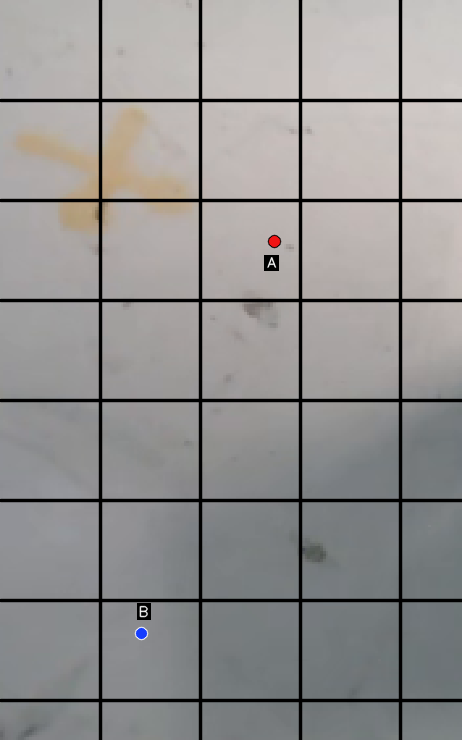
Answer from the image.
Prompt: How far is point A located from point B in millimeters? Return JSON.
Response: {"result_mm": 60}

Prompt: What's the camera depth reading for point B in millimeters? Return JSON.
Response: {"result_mm": 71}

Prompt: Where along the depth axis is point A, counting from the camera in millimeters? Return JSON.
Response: {"result_mm": 92}

